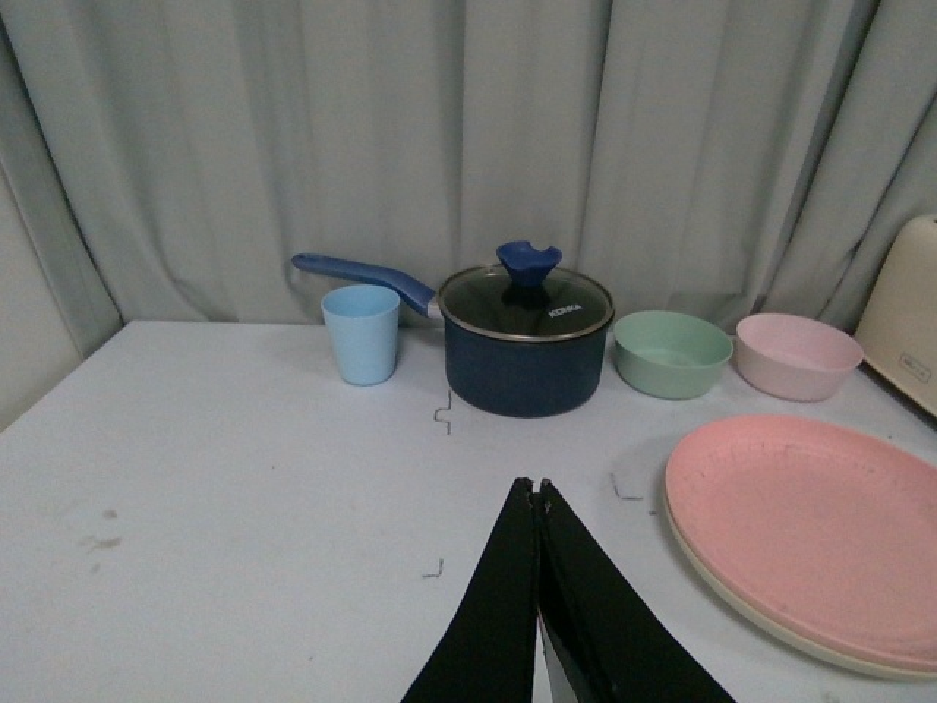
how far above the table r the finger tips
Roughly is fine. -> 26 cm.
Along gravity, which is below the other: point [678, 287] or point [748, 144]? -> Point [678, 287].
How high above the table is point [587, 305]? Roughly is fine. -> 9 cm.
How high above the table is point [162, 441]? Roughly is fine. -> 0 cm.
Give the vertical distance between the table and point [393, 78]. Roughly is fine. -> 27 cm.
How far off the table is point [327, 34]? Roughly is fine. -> 31 cm.
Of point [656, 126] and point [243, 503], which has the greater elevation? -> Point [656, 126].
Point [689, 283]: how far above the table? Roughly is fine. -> 7 cm.
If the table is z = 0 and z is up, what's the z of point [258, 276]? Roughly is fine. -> 7 cm.
